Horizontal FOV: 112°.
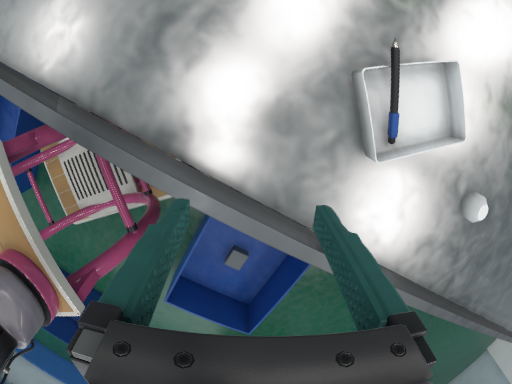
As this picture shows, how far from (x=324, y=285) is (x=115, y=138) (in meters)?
1.612

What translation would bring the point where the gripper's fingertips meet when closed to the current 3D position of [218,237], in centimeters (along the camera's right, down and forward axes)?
(-21.1, 24.5, 129.4)

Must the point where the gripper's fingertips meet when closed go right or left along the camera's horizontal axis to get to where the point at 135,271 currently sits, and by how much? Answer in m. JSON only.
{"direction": "left", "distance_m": 0.044}

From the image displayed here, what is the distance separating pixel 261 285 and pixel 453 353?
306.9 centimetres

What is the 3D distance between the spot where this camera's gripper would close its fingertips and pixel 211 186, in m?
0.266

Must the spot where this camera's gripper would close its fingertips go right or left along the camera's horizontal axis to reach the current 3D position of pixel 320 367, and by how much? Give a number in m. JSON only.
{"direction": "right", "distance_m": 0.017}

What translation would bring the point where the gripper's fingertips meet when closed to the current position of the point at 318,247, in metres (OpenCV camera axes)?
(0.111, 0.083, 0.273)

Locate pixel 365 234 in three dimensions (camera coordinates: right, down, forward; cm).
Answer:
(23.0, 8.9, 51.0)

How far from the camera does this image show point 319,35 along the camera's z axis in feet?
1.225

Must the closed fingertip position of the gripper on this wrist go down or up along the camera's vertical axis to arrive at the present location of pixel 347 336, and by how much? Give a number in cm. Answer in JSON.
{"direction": "down", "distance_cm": 2.3}

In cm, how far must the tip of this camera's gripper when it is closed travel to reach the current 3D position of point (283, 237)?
25.7

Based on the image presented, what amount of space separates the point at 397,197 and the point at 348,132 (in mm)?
179

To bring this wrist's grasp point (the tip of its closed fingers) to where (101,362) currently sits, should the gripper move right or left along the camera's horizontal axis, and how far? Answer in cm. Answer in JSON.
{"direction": "left", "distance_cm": 3.2}

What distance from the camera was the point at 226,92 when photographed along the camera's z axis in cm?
40.6

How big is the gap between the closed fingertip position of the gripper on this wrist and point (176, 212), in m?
0.050

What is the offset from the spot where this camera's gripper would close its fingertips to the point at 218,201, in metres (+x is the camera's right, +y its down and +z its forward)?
(-0.054, 0.000, 0.221)

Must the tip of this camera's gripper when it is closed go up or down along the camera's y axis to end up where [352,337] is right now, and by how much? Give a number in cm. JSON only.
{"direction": "down", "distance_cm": 2.3}

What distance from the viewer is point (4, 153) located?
0.305 meters

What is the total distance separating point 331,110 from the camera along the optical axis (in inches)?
16.54

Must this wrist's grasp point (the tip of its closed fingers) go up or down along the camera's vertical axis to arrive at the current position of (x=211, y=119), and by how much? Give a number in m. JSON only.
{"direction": "up", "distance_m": 0.136}
